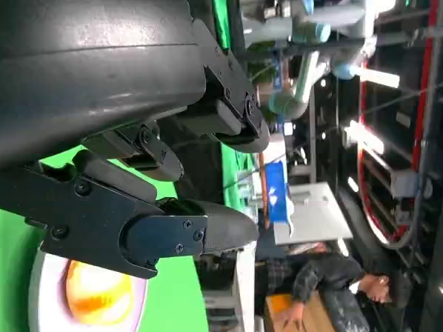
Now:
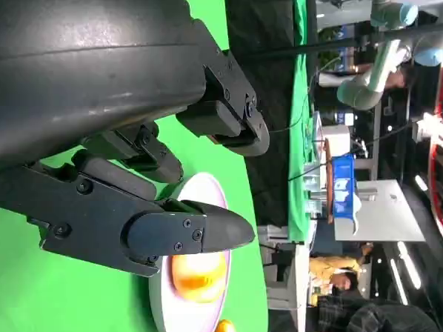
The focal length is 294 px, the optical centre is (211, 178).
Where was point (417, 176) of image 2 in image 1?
[349, 179]
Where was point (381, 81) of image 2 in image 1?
[306, 92]
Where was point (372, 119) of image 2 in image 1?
[307, 128]
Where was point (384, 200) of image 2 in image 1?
[317, 202]
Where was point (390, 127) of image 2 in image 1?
[323, 135]
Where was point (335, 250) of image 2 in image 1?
[279, 254]
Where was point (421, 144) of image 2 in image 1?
[350, 149]
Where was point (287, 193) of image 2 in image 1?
[222, 202]
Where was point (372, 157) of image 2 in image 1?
[311, 163]
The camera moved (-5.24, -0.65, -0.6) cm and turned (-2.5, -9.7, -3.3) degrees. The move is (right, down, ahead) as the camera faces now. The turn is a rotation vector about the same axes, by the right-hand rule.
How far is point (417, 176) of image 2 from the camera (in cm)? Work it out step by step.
Same point in image 1: (349, 179)
Lens distortion: small
With the camera's turn undone = (349, 179) rotated by (2.5, 9.7, 3.3) degrees = (416, 176)
Shift in x = 416 - 417 = -1 px, too small to triangulate
Depth: about 513.6 cm
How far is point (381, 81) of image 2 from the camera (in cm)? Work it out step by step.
Same point in image 1: (306, 92)
Lens distortion: small
With the camera's turn undone = (306, 92) rotated by (2.5, 9.7, 3.3) degrees = (372, 78)
Shift in x = 372 - 381 = -9 px, too small to triangulate
Depth: about 136.7 cm
